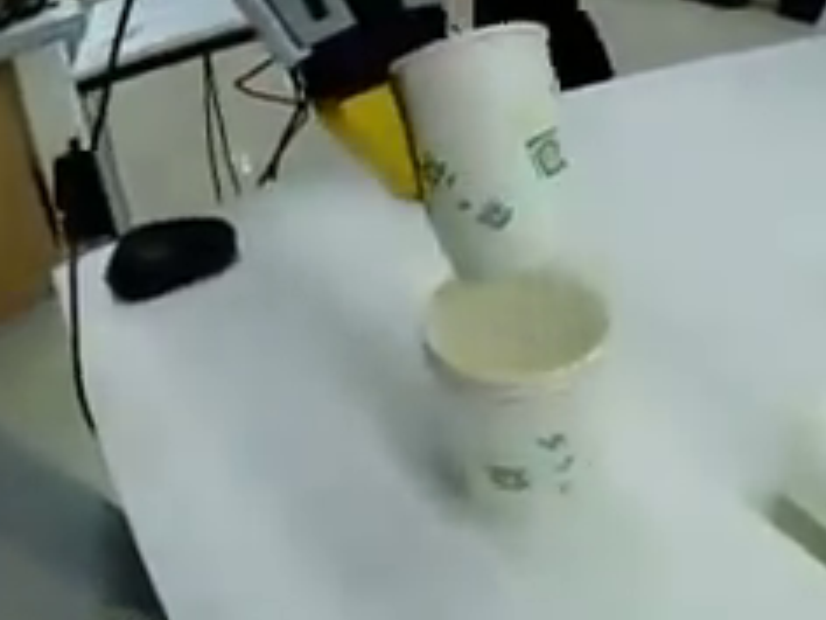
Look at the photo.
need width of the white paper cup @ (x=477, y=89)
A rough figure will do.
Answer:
48 mm
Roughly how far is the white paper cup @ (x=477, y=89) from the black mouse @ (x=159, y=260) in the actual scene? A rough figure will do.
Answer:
324 mm
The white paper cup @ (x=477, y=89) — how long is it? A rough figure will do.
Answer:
84 mm
